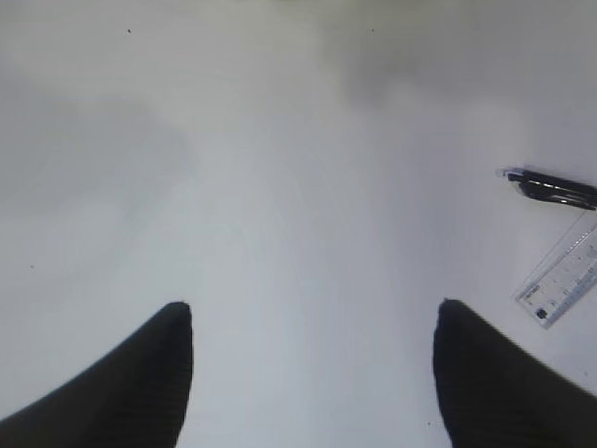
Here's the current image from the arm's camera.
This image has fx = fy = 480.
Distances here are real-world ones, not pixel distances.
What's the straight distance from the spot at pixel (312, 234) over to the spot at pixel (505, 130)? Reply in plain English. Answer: The spot at pixel (505, 130) lies at a distance from the spot at pixel (312, 234) of about 13.5 centimetres.
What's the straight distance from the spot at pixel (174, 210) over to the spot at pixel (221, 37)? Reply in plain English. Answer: The spot at pixel (221, 37) lies at a distance from the spot at pixel (174, 210) of about 11.0 centimetres.
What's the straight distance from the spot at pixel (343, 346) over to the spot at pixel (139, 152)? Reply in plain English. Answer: The spot at pixel (139, 152) lies at a distance from the spot at pixel (343, 346) of about 17.7 centimetres.
